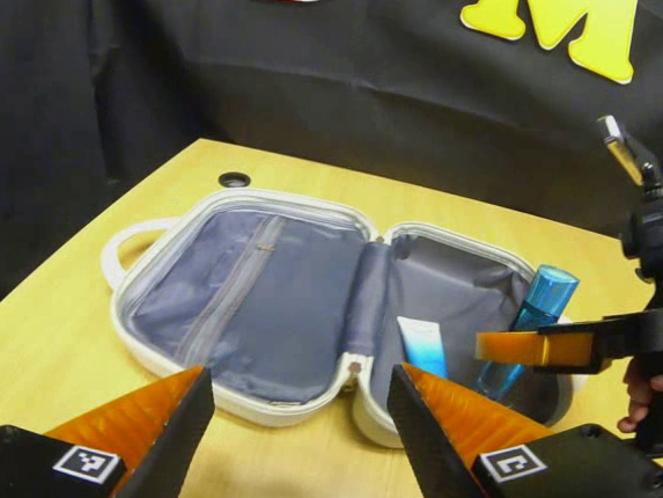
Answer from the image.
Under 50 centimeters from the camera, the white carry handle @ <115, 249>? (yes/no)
yes
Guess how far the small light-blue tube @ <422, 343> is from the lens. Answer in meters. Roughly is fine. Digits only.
0.36
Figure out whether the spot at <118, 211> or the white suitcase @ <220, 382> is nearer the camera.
white suitcase @ <220, 382>
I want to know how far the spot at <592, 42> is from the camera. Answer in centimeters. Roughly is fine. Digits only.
41
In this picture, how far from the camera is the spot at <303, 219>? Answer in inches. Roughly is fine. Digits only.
16
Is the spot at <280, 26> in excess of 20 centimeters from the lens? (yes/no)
yes
